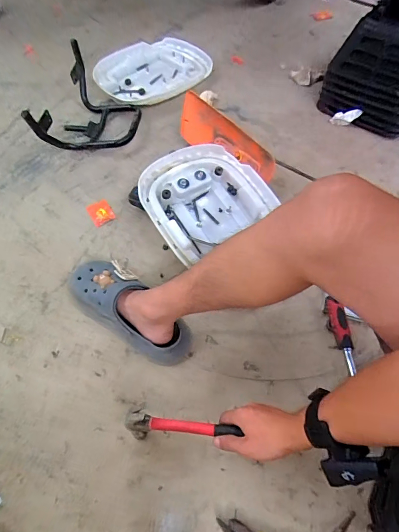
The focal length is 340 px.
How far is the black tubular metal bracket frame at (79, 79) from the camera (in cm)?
90.7
